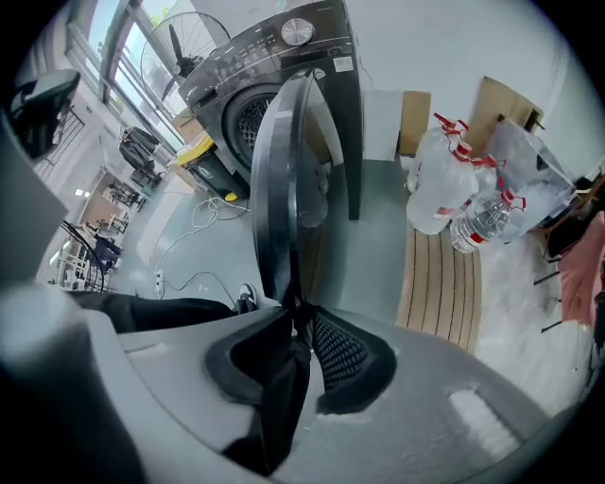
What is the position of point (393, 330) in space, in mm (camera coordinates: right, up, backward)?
(49, -49, -61)

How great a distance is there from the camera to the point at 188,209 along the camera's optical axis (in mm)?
1021

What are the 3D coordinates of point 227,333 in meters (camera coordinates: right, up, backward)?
(-0.037, -0.047, -0.059)

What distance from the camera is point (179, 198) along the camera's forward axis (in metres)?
1.111

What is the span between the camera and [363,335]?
0.063 m

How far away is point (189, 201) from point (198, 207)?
0.184 meters

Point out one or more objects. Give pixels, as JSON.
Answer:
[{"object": "door", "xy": [285, 180]}]

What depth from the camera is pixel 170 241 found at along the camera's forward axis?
3.093 ft

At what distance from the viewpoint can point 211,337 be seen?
2.08 inches

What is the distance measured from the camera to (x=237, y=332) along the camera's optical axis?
0.061 metres

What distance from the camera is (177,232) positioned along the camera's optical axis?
0.968 meters

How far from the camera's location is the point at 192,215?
0.986 meters
